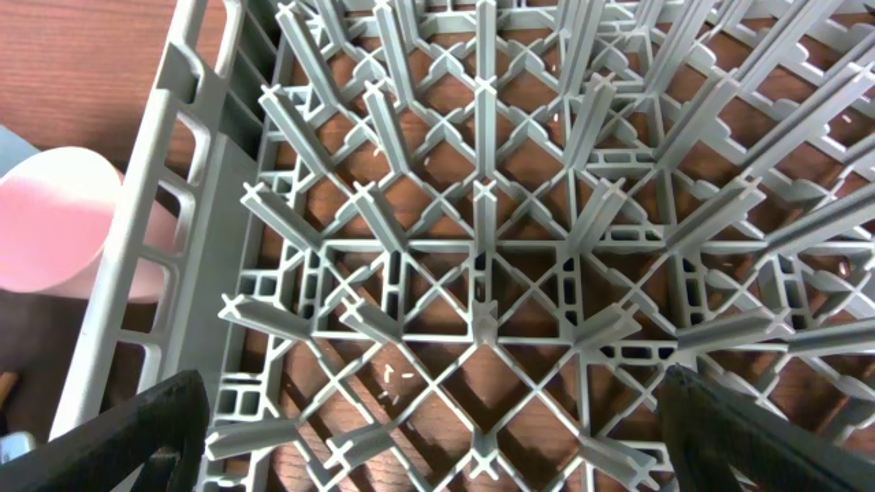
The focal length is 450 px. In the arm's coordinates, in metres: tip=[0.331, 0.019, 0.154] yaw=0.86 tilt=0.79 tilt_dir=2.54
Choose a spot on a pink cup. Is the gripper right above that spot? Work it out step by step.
Pink cup: at (62, 186)
Going straight down, the gripper lands at: (466, 409)
Gap right in the image ≈ -0.199 m
Gap up in the image ≈ 0.103 m
Image right, in the arm's axes = (cos(yaw), sin(yaw)) = (cos(0.86), sin(0.86)) = (0.652, 0.758)
Image up, in the arm's axes = (-sin(yaw), cos(yaw)) = (-0.758, 0.652)
Move = gap right × image right + gap up × image up = -0.199 × (0.652, 0.758) + 0.103 × (-0.758, 0.652) = (-0.208, -0.084) m
Goal = tip + move = (0.331, 0.019) + (-0.208, -0.084) = (0.123, -0.065) m
Length of the move = √((-0.208)² + (-0.084)²) = 0.224 m
Lined up (within 0.02 m)? 0.224 ≥ 0.02, so no
